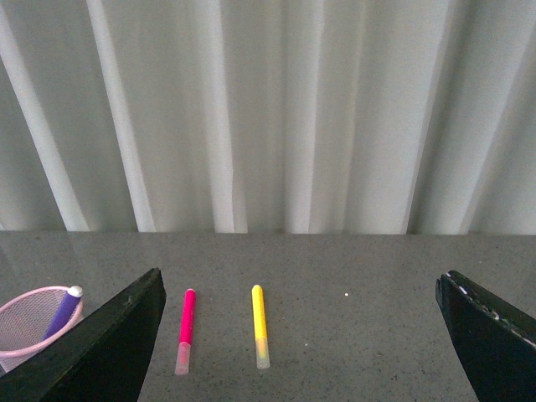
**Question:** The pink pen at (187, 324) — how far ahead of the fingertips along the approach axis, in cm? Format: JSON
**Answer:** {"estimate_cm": 22.4}

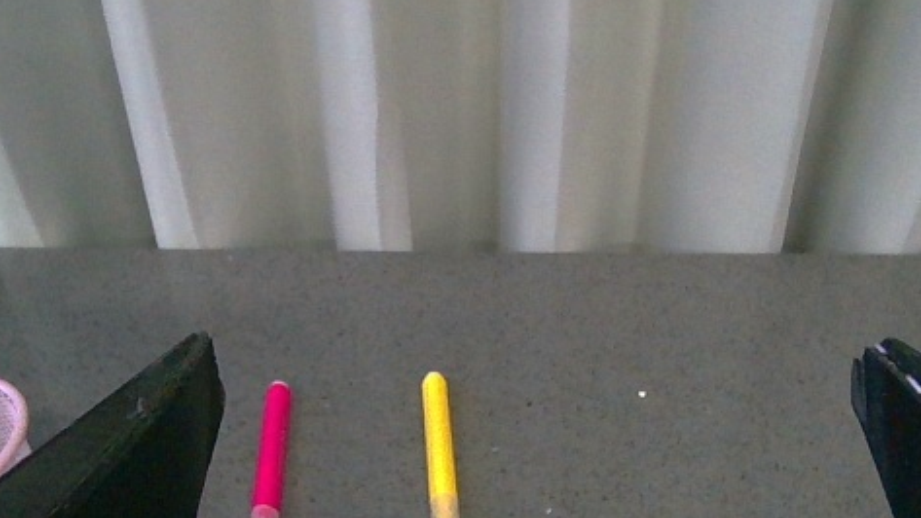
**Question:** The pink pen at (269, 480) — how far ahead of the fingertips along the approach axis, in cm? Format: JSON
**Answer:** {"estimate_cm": 21.2}

